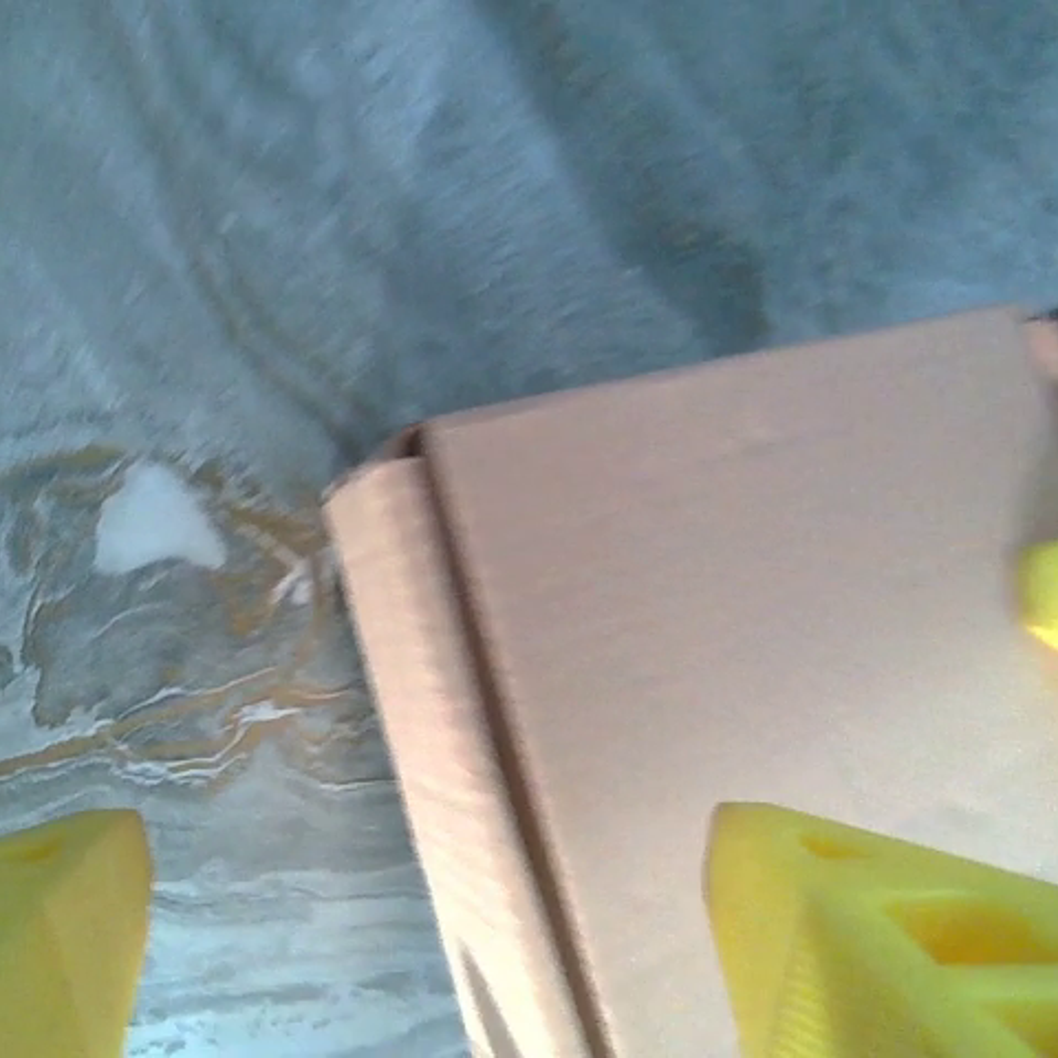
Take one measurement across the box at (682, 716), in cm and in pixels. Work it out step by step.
Actual size: about 12.4 cm
Edge pixels: (399, 773), (1036, 645)
Size in pixels = sqrt((1036 - 399)^2 + (773 - 645)^2) = 650 px
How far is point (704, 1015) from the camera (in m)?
0.124
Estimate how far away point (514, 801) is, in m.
0.121
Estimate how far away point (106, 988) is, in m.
0.082
